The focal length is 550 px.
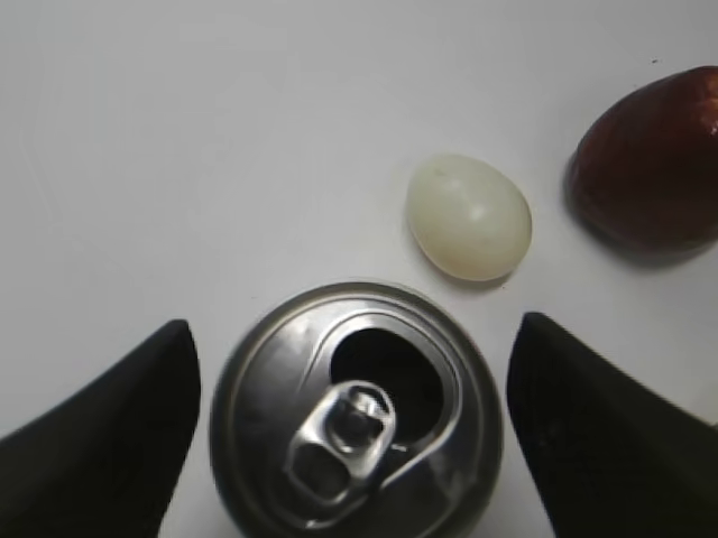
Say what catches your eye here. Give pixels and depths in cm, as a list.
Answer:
- white egg (468, 216): 18.9 cm

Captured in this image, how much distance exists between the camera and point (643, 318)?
0.206 meters

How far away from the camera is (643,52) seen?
0.235m

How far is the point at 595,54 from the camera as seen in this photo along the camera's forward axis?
0.773 ft

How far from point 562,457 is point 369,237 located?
132 mm

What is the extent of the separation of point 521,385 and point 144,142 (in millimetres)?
186

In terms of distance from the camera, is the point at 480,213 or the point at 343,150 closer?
the point at 480,213

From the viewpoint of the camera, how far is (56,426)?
0.078 m

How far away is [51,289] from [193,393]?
0.134 meters

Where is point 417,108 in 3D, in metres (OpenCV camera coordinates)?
(0.024, -0.059, 0.231)

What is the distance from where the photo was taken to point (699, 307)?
0.207 metres

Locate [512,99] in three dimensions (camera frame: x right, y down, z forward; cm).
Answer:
(6.3, -6.3, 23.1)

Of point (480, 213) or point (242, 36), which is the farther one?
point (242, 36)

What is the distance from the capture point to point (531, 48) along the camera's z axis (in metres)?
0.237

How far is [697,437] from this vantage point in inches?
2.98

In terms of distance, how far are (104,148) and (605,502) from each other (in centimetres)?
22.2

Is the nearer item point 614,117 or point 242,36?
point 614,117

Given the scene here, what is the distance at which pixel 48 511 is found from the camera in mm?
62
